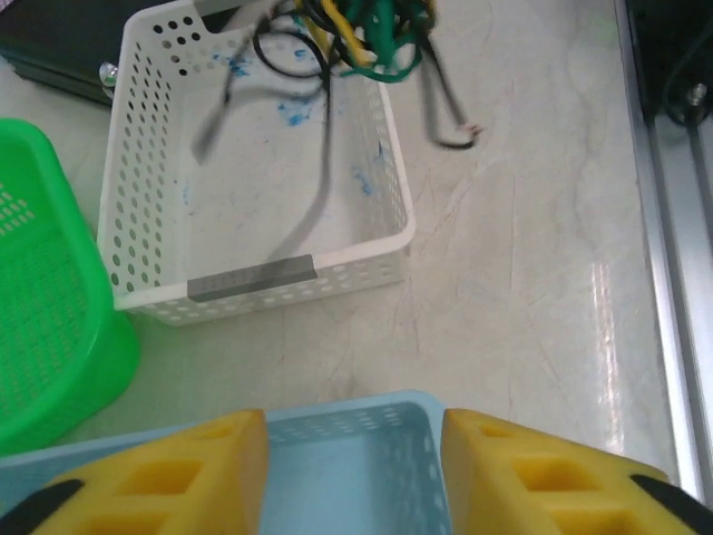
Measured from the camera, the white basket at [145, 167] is 0.37 meters away.
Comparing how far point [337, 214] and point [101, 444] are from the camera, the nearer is point [101, 444].
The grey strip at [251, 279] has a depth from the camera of 0.26 meters.
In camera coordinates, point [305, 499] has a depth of 0.28 meters.
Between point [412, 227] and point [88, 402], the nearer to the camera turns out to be point [412, 227].
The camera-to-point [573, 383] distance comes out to 0.28 meters.
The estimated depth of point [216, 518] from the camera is 0.06 meters.
